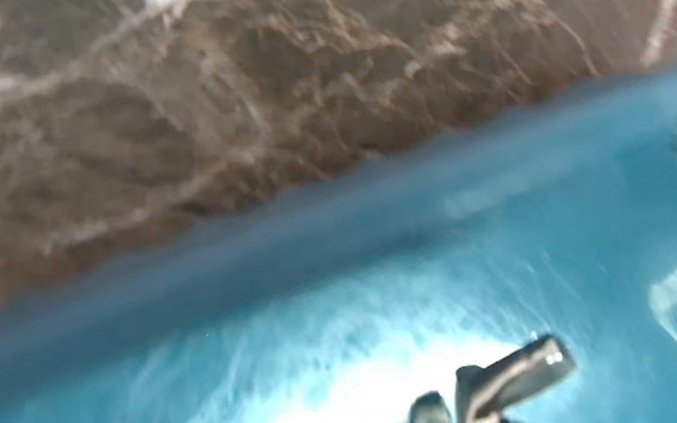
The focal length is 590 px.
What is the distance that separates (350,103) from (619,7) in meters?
0.067

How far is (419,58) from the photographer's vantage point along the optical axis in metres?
0.123

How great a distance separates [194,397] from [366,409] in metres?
0.035

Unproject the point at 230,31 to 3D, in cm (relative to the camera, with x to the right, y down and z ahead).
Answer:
(-2.0, -3.3, 11.9)

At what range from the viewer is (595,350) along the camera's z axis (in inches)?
5.58

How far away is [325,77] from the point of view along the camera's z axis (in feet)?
0.402

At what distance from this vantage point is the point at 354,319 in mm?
133

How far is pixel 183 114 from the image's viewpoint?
0.402ft

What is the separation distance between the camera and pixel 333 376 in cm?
13.6

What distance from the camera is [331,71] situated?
0.122 meters

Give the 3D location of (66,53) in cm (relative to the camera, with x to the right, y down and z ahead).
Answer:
(-4.7, -2.8, 11.8)

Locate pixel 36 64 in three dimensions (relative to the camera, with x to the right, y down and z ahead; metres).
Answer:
(-0.052, -0.026, 0.119)

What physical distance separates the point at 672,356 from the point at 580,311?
3.2 cm

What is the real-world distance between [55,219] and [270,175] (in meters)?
0.038

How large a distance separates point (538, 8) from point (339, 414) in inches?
3.73

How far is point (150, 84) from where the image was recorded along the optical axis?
121 mm

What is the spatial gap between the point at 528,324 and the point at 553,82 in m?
0.054

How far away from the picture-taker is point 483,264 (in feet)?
0.437
